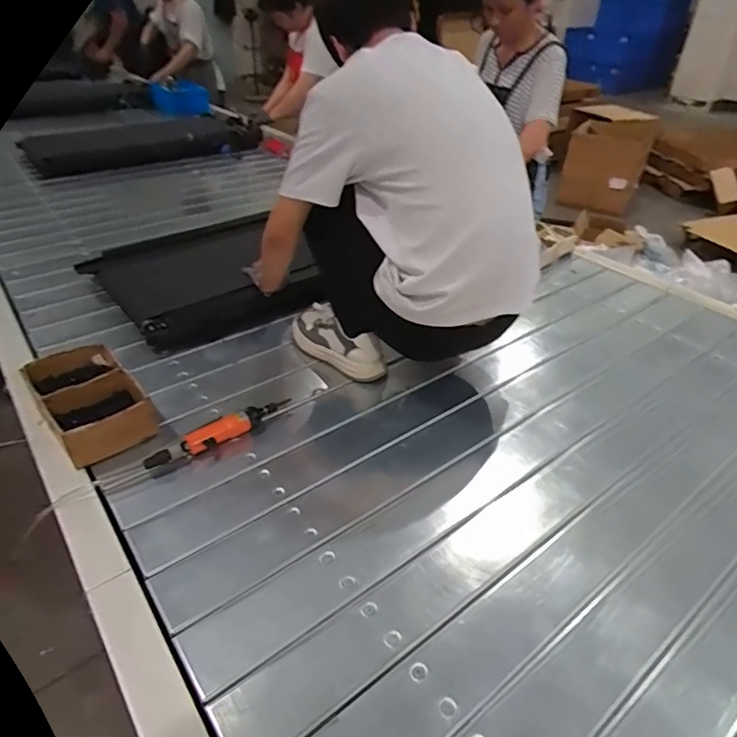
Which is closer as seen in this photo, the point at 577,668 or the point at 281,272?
the point at 577,668

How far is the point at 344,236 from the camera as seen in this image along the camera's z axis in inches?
50.86

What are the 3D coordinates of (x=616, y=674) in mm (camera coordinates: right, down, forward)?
(315, 390, 675)

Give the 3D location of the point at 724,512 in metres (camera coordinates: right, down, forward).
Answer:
(0.599, 0.242, 0.892)

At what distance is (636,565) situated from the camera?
31.69 inches

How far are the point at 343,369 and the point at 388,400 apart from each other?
4.77 inches

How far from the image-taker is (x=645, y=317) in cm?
147.7

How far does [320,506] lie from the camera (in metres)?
0.878

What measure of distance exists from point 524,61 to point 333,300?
3.610 ft

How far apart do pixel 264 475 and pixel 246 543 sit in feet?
0.445

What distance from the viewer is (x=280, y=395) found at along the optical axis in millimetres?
1075

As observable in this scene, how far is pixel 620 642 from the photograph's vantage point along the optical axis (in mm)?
709

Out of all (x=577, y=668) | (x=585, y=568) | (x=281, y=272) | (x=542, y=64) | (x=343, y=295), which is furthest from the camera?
(x=542, y=64)

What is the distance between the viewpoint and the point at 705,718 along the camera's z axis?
638 millimetres

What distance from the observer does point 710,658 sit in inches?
27.40

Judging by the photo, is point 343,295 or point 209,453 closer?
point 209,453

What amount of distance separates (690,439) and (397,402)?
1.889 ft

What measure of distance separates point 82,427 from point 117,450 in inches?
3.24

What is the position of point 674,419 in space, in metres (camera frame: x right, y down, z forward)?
(0.623, 0.105, 1.079)

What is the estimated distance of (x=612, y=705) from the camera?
0.646m

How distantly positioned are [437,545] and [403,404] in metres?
0.346

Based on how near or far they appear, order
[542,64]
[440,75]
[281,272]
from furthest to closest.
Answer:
1. [542,64]
2. [281,272]
3. [440,75]

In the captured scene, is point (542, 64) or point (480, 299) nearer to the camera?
point (480, 299)
